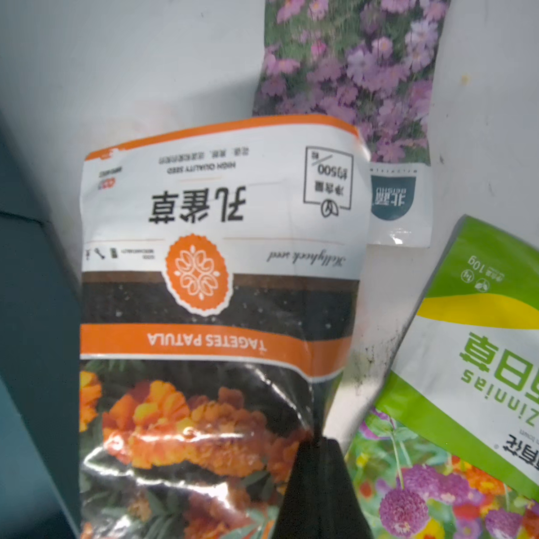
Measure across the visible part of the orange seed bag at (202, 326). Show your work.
Real size ≈ 8.5 cm
Endpoints: (81, 326), (352, 328)
Size in the image = √((352 - 81)² + (328 - 326)²) = 271 px
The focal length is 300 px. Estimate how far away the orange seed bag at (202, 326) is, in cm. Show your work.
Distance from the camera = focal length × real size / size in the image = 300 × 8.5 / 271 = 9.4 cm
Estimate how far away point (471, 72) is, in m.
0.18
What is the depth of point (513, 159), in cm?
18.0
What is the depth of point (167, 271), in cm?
9.2
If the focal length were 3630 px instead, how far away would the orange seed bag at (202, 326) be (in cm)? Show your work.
Distance from the camera = focal length × real size / size in the image = 3630 × 8.5 / 271 = 113.9 cm
